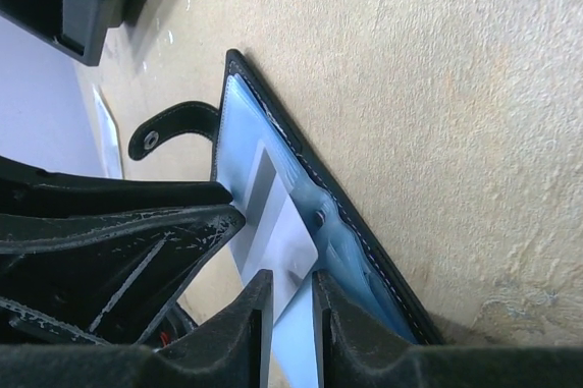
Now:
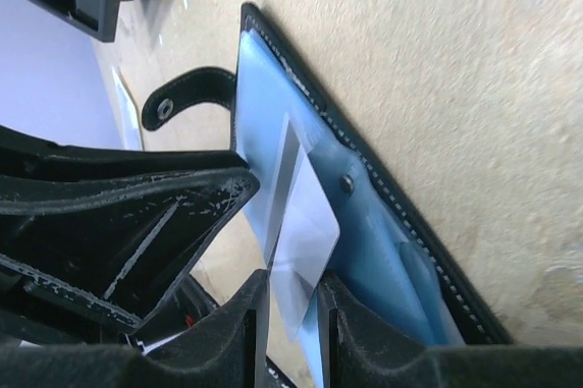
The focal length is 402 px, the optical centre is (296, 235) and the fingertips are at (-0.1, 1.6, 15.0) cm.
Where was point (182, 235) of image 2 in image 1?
[169, 268]
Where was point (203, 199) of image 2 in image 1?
[190, 234]
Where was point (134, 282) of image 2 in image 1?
[119, 314]
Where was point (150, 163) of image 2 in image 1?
[137, 195]
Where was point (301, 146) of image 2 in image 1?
[281, 184]
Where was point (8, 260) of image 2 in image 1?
out of view
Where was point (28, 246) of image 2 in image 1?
[15, 282]
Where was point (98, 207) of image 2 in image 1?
[88, 244]
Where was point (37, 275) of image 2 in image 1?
[24, 311]
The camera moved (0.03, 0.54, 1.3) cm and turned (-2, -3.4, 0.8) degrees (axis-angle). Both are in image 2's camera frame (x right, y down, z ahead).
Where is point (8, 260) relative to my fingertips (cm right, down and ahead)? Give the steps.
Match in image 1: out of view, so can't triangulate
Depth by eye ≈ 13.4 cm
Right of the camera = (x - centre x) · depth / focal length = (8 - 296) · 13.4 / 402 = -9.6 cm
Down from the camera = (y - centre y) · depth / focal length = (260 - 235) · 13.4 / 402 = 0.8 cm
Offset = (right, down, depth) - fingertips = (-9.6, 0.8, 13.4) - (-0.1, 1.6, 15.0) = (-9.5, -0.8, -1.6) cm
Between the fingers? no
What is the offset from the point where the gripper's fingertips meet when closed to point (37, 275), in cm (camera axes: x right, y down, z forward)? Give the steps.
Match in image 1: (24, 311)
Lens distortion: small
With the camera's turn undone = (24, 311) rotated by (2, 3.4, -0.8) degrees = (60, 297)
Parallax in x = 60 - 37 = 23 px
Pixels from centre = 60 - 296 = -236 px
Depth = (focal length · move right - pixels from centre · move ahead) / parallax = (402 · 0.03 - (-236) · 1.3) / 23 = (12.06 - (-306.8)) / 23 = 318.86 / 23 = 13.9 cm
Right of the camera = (x - centre x) · depth / focal length = (37 - 296) · 13.9 / 402 = -9.0 cm
Down from the camera = (y - centre y) · depth / focal length = (275 - 235) · 13.9 / 402 = 1.4 cm
Offset = (right, down, depth) - fingertips = (-9.0, 1.4, 13.9) - (-0.1, 1.6, 15.0) = (-8.9, -0.2, -1.1) cm
Between the fingers? no
